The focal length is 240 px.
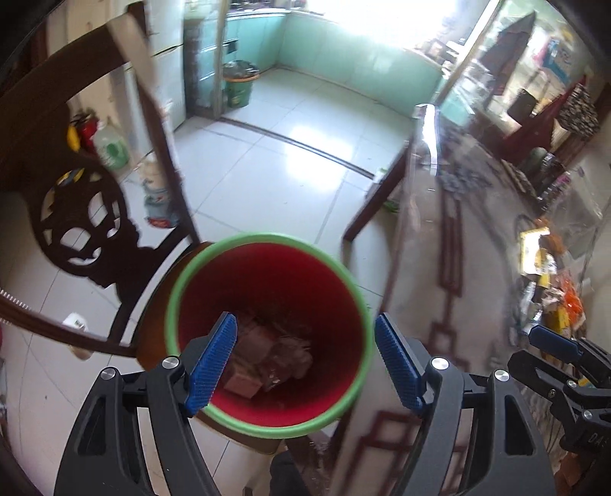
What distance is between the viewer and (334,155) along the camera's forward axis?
1.424 meters

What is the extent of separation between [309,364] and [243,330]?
14.9cm

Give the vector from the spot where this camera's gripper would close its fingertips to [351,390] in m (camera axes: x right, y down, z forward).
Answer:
(0.049, 0.109, 0.090)

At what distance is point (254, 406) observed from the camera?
0.275m

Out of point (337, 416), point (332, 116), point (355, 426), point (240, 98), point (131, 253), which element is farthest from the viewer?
point (332, 116)

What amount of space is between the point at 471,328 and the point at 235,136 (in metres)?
1.548

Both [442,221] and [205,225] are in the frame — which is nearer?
[442,221]

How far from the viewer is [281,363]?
1.376ft

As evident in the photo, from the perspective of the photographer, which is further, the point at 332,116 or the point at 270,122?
the point at 332,116

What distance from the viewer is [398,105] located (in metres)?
2.021

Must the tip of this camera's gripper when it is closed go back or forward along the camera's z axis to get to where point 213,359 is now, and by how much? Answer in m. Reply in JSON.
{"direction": "back", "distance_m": 0.046}

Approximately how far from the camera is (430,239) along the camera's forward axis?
10.41 inches

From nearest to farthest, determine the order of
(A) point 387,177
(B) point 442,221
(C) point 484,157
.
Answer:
1. (B) point 442,221
2. (C) point 484,157
3. (A) point 387,177

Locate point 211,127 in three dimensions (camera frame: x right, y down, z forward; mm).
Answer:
(-643, -875, 1325)

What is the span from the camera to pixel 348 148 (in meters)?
1.501

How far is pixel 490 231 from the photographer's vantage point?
1.028 feet

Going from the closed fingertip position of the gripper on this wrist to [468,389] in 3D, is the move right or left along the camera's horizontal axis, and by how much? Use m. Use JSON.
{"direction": "right", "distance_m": 0.058}

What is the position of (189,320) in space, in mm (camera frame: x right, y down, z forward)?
(-147, 81, 264)

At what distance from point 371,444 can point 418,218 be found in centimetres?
27.7

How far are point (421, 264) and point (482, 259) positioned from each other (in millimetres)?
128

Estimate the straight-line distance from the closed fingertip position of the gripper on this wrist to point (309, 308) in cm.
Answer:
26.9

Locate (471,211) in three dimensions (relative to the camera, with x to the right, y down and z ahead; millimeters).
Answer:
(278, -75, 318)

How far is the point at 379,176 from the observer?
1.296 m

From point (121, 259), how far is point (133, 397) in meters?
0.375

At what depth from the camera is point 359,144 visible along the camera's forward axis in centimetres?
155.8

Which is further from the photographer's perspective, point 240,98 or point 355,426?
point 240,98

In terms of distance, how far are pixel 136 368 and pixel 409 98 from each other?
118.61 inches
